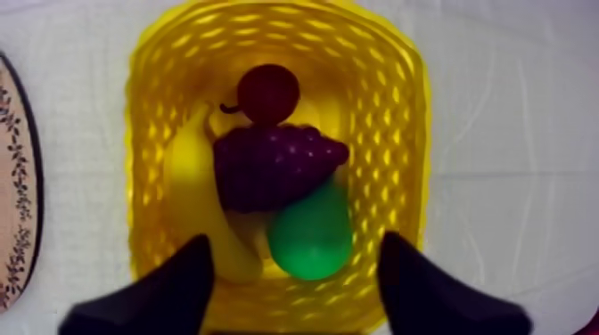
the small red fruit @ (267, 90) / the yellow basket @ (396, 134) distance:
95 mm
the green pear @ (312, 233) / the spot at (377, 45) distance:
133 mm
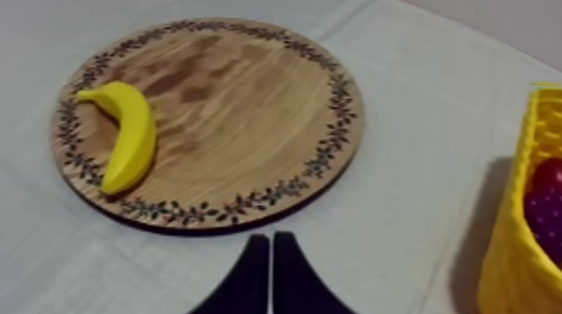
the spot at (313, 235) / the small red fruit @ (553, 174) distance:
224 mm
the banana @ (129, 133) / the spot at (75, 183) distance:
63 mm
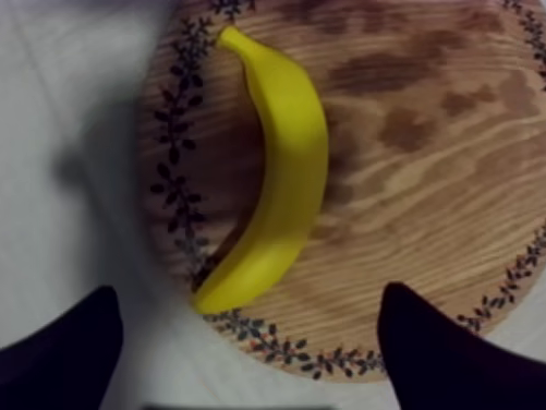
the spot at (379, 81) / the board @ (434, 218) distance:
93 mm
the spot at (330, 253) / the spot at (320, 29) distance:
129 mm
